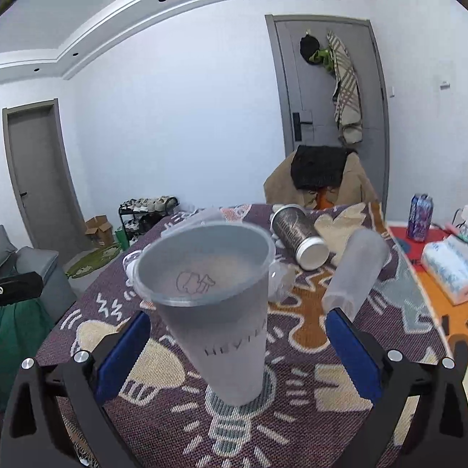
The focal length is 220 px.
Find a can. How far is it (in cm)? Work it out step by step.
Pixel: (292, 225)
Edge pixels: (286, 248), (313, 226)
Size in pixels = sqrt((313 - 286)^2 + (248 - 226)^2) = 35 px
True size: about 6.7 cm
Distance from the camera = focal length * true size / size in pixels = 220 * 6.7 / 35 = 42.1 cm
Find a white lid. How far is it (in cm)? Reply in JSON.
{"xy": [312, 254], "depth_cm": 38.4}
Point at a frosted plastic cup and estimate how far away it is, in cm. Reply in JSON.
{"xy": [204, 277], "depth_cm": 16.0}
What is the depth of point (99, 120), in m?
1.777
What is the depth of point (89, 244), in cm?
246.9
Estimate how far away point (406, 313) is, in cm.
25.9
